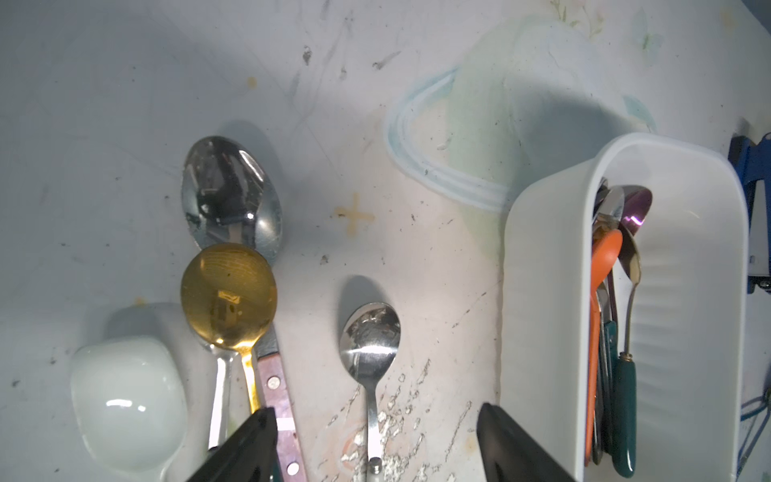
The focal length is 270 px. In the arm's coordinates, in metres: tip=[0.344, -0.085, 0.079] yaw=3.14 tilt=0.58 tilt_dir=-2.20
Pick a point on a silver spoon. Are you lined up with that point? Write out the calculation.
Silver spoon: pixel (370, 337)
Where the gripper would land: (341, 352)
Error right in the image ≈ 0.013 m
Error up in the image ≈ 0.010 m
Image right, in the arm's axes = (cos(yaw), sin(yaw)) = (cos(3.14), sin(3.14)) = (-1.000, 0.002)
Image up, in the arm's axes = (-sin(yaw), cos(yaw)) = (-0.002, -1.000)
Move = error right × image right + error up × image up = 0.013 × (-1.000, 0.002) + 0.010 × (-0.002, -1.000) = (-0.013, -0.010) m
Goal = tip + move = (0.344, -0.085) + (-0.013, -0.010) = (0.331, -0.095) m
Distance to move = √((-0.013)² + (-0.010)²) = 0.016 m
Lined up (within 0.02 m)? 0.016 < 0.02, so yes
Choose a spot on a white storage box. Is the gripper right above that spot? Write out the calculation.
White storage box: pixel (692, 236)
Where the gripper would land: (341, 352)
Error right in the image ≈ 0.259 m
Error up in the image ≈ 0.062 m
Image right, in the arm's axes = (cos(yaw), sin(yaw)) = (cos(3.14), sin(3.14)) = (-1.000, 0.002)
Image up, in the arm's axes = (-sin(yaw), cos(yaw)) = (-0.002, -1.000)
Move = error right × image right + error up × image up = 0.259 × (-1.000, 0.002) + 0.062 × (-0.002, -1.000) = (-0.259, -0.061) m
Goal = tip + move = (0.344, -0.085) + (-0.259, -0.061) = (0.085, -0.146) m
Distance to move = √((-0.259)² + (-0.061)²) = 0.266 m
Lined up (within 0.02 m)? 0.266 ≥ 0.02, so no
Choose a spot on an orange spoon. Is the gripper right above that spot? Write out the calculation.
Orange spoon: pixel (606, 250)
Where the gripper would land: (341, 352)
Error right in the image ≈ 0.184 m
Error up in the image ≈ 0.052 m
Image right, in the arm's axes = (cos(yaw), sin(yaw)) = (cos(3.14), sin(3.14)) = (-1.000, 0.002)
Image up, in the arm's axes = (-sin(yaw), cos(yaw)) = (-0.002, -1.000)
Move = error right × image right + error up × image up = 0.184 × (-1.000, 0.002) + 0.052 × (-0.002, -1.000) = (-0.184, -0.052) m
Goal = tip + move = (0.344, -0.085) + (-0.184, -0.052) = (0.160, -0.137) m
Distance to move = √((-0.184)² + (-0.052)²) = 0.191 m
Lined up (within 0.02 m)? 0.191 ≥ 0.02, so no
